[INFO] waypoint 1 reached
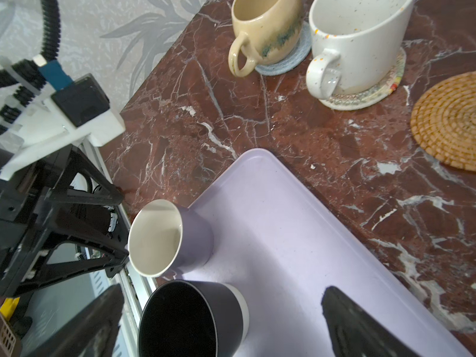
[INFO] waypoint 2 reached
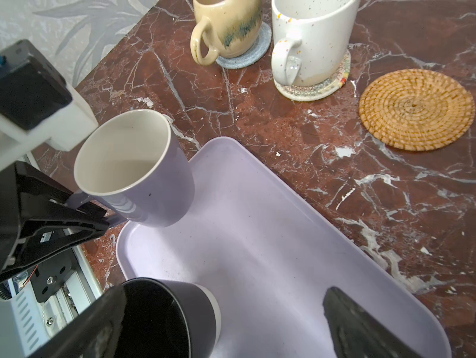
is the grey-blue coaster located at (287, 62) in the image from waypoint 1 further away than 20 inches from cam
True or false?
False

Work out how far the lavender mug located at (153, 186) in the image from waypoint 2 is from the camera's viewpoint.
Around 6.3 inches

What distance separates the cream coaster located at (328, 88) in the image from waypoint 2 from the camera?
Around 11.4 inches

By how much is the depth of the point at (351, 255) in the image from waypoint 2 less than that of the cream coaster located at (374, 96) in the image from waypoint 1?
2.2 inches

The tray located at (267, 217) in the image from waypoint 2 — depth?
Around 9.8 inches

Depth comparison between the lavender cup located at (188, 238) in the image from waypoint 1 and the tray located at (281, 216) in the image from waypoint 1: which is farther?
The tray

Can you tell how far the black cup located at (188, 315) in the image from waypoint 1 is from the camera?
Around 9.6 inches

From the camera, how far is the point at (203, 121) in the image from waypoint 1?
Around 15.3 inches

